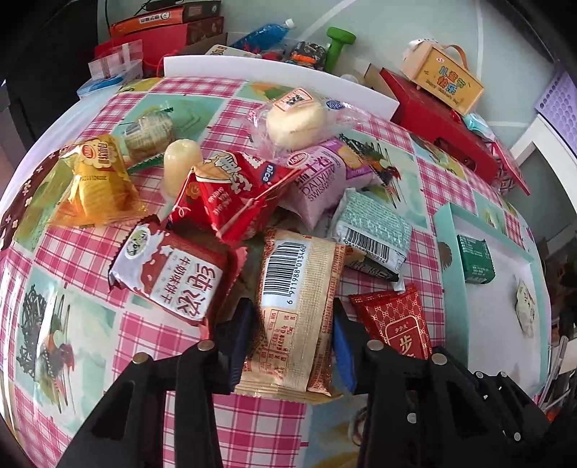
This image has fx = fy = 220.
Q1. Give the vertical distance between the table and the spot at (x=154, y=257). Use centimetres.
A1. 2.5 cm

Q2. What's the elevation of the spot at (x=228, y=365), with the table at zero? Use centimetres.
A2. 5.0 cm

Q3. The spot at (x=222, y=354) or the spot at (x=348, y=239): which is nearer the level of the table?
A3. the spot at (x=348, y=239)

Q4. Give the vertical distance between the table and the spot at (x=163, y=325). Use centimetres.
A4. 0.0 cm

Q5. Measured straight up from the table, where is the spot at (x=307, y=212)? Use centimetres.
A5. 2.4 cm

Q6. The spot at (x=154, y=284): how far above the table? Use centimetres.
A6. 2.4 cm

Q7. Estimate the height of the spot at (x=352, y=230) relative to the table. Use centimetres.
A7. 2.4 cm

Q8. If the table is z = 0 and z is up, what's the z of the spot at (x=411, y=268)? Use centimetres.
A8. 0.0 cm

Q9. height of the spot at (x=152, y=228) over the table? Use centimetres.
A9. 2.5 cm

